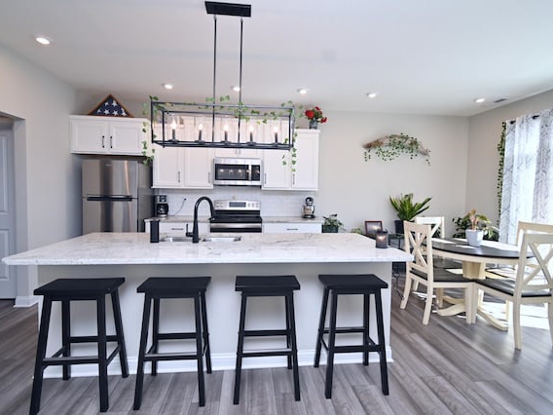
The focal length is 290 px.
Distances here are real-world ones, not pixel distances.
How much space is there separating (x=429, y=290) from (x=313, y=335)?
4.90ft

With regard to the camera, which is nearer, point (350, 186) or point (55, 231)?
point (55, 231)

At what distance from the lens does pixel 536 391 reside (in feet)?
6.70

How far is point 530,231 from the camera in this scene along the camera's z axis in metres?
3.57

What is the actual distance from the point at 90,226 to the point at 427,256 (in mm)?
4207

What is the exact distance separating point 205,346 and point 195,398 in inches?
12.6

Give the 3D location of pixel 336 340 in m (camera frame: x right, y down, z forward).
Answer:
(0.48, 1.07, 2.37)

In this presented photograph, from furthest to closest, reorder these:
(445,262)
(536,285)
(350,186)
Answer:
1. (350,186)
2. (445,262)
3. (536,285)

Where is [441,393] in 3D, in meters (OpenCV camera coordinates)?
(1.12, 1.26, 2.01)

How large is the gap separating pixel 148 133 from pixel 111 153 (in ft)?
2.01

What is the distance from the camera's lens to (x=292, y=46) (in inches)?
110

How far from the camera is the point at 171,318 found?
2.22 m

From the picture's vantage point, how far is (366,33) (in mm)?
2554

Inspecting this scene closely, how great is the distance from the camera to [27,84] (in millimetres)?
3283

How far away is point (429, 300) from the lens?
3.02 m

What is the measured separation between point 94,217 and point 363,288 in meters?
3.66

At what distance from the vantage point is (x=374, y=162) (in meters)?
5.13

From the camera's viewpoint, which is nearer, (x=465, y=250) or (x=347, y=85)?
(x=465, y=250)

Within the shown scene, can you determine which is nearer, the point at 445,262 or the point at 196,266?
the point at 196,266

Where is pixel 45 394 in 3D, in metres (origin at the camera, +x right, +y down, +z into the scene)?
(-1.53, 1.23, 1.94)

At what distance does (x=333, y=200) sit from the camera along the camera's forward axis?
5.07m

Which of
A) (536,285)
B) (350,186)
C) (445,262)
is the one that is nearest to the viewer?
(536,285)

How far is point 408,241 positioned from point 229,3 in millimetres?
2921
